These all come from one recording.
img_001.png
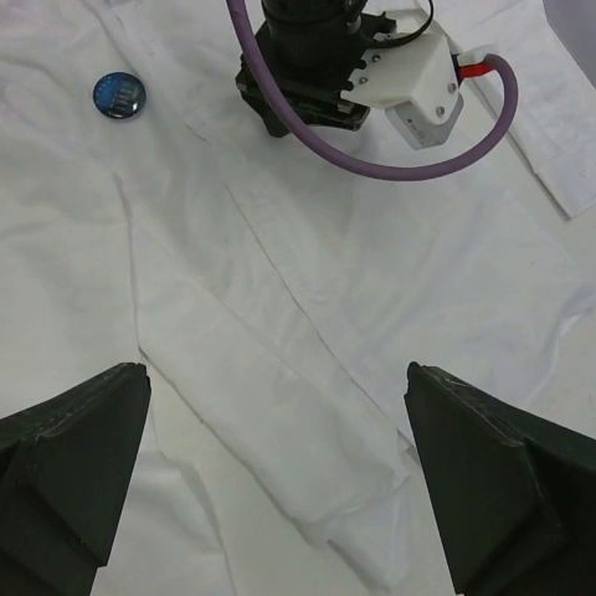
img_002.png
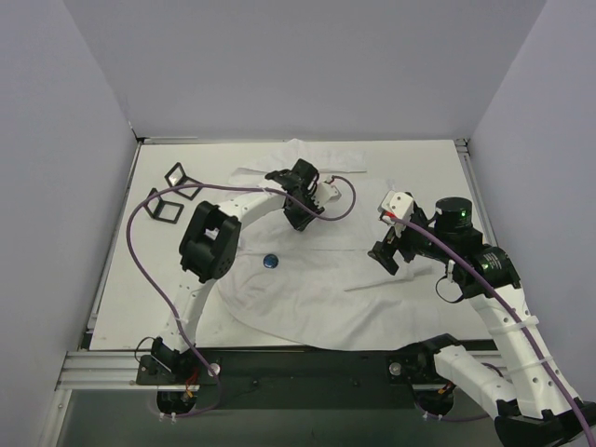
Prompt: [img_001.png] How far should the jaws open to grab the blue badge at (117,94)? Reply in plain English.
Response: I'd estimate 4.4 cm.

